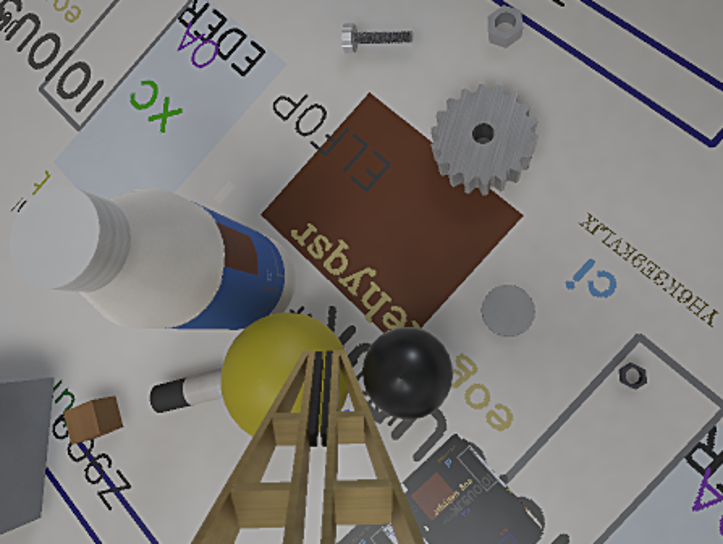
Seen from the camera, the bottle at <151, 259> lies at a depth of 15.9 centimeters.
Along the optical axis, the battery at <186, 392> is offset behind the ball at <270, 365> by 5.2 centimeters.
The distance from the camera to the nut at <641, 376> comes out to 21.5 centimeters.
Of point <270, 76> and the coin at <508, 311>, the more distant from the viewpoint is point <270, 76>.
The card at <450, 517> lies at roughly 22.8 centimeters from the camera.
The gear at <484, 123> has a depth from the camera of 22.9 centimeters.
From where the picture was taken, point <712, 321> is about 21.3 centimeters away.
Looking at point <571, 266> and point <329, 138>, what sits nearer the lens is point <571, 266>.
